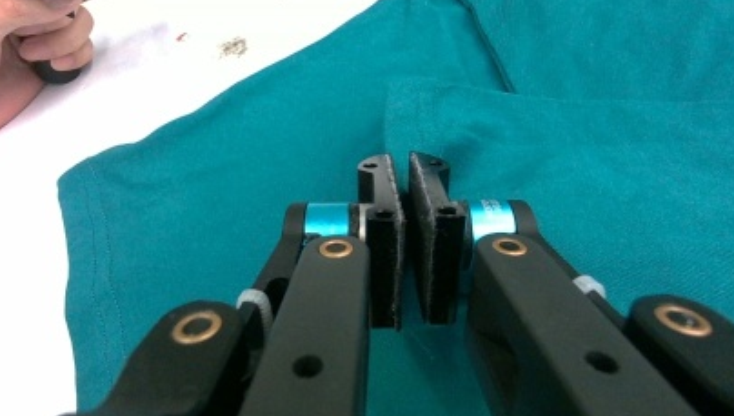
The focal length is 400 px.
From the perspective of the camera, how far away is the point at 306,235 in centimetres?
9.2

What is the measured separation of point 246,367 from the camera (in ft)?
0.201

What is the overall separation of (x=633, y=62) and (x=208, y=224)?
0.183 meters

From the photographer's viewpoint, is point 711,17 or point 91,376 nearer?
point 91,376

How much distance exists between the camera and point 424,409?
10.9 centimetres

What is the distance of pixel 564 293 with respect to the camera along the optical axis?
0.064 meters

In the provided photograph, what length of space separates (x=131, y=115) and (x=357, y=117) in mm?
140

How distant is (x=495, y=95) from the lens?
161 mm

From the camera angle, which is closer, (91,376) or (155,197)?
(91,376)

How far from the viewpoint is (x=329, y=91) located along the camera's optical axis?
0.196 m

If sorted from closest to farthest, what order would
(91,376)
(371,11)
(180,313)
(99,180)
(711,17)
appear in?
1. (180,313)
2. (91,376)
3. (711,17)
4. (99,180)
5. (371,11)

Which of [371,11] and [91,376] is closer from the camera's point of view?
[91,376]

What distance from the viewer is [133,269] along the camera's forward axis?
0.514ft

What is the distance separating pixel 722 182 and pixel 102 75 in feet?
1.087

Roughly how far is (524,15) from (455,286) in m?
0.150

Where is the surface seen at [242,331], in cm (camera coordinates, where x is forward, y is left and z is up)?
(6.0, 1.9, -1.9)

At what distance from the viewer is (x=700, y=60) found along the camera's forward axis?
0.487 feet

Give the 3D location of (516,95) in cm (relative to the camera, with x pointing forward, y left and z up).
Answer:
(16.0, -6.1, 4.6)

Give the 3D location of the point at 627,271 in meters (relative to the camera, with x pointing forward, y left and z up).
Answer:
(0.115, -0.077, -0.019)

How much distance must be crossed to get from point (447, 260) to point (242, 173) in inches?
4.65

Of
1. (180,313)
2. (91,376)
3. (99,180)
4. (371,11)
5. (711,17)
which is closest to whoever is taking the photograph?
(180,313)

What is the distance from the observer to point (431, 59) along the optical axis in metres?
0.188

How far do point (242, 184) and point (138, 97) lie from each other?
0.395ft
